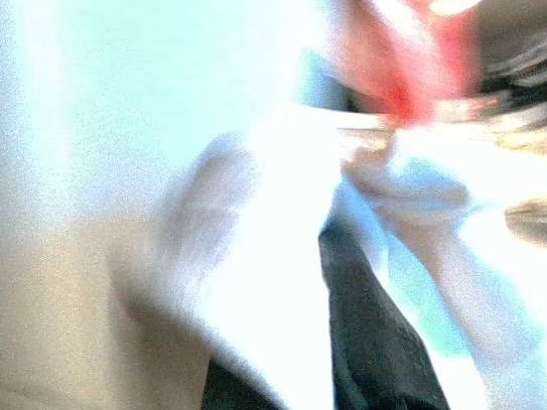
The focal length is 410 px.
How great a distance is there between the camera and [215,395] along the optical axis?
0.06m

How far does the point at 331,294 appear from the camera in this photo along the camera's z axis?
6.4 cm

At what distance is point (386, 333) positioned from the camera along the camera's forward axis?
60 mm

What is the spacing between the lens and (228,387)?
0.06m

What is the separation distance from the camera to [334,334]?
6.0cm

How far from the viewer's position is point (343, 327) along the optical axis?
0.199 ft

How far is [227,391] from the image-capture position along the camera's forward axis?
0.186ft

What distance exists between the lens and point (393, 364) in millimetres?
57
